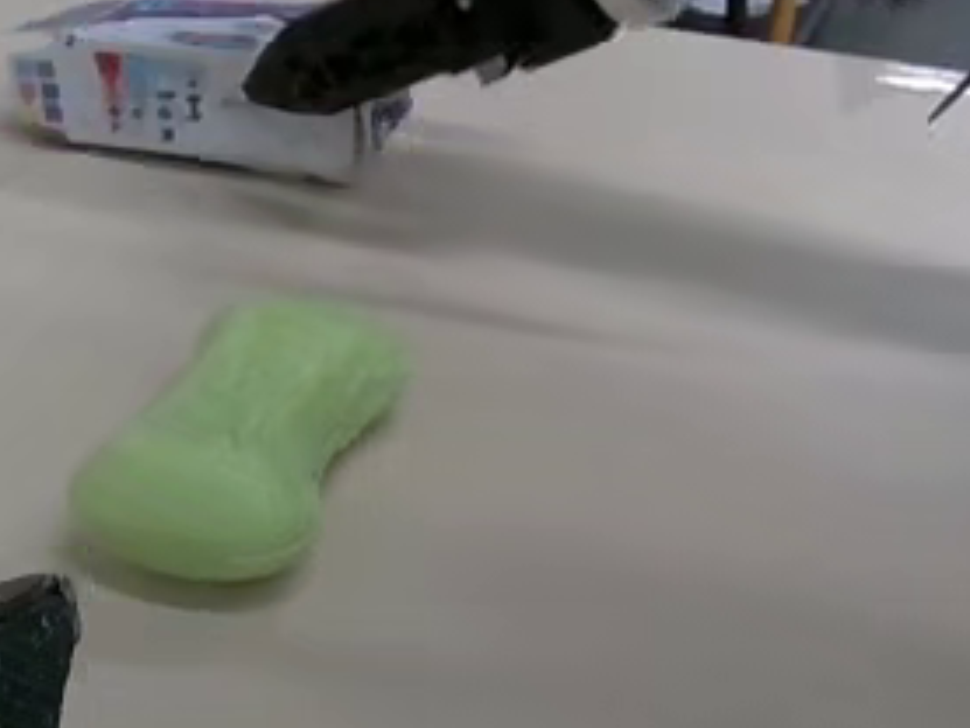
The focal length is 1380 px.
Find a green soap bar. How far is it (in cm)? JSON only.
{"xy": [201, 491], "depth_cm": 25.3}
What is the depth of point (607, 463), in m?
0.315
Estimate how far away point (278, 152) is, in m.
0.415
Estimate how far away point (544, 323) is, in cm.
36.7
